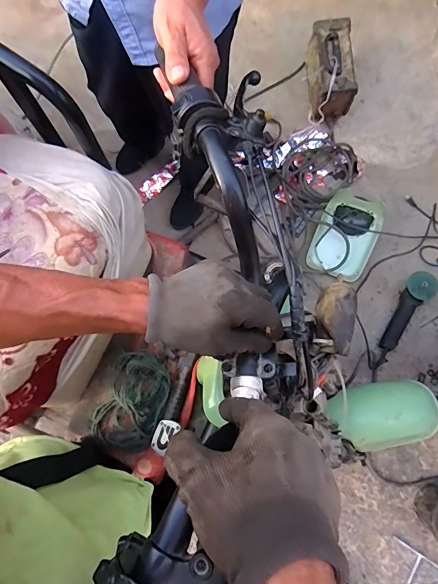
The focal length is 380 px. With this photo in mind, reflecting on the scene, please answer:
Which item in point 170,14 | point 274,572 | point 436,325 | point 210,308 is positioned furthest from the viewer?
point 436,325

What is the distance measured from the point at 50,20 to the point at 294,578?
2.132 metres

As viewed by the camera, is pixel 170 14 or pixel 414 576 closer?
pixel 170 14

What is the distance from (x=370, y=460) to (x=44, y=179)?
4.074ft

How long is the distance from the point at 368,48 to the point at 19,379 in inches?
69.53

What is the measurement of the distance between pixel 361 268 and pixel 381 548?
900 mm

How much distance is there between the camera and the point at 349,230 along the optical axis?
1.437 metres

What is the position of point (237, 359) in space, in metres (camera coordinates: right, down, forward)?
(0.020, 0.073, 0.415)

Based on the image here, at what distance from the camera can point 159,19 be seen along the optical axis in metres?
0.420

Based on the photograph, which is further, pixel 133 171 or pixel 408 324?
pixel 133 171

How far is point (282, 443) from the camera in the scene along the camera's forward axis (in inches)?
9.38

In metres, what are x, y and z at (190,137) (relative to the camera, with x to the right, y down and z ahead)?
(-0.029, -0.159, 0.396)

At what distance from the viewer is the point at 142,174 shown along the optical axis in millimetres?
1629

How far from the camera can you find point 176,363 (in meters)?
1.007

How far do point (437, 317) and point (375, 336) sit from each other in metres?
0.217

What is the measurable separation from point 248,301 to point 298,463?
0.150m

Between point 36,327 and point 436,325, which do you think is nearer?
point 36,327

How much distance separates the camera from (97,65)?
3.004ft

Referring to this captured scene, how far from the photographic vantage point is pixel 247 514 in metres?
0.207

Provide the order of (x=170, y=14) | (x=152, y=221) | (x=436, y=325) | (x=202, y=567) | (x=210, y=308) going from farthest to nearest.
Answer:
(x=152, y=221) > (x=436, y=325) > (x=170, y=14) > (x=210, y=308) > (x=202, y=567)

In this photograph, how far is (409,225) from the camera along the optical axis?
1.480m

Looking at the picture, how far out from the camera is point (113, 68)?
94.8cm

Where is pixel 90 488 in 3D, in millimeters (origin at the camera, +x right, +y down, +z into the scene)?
(-159, 242, 474)
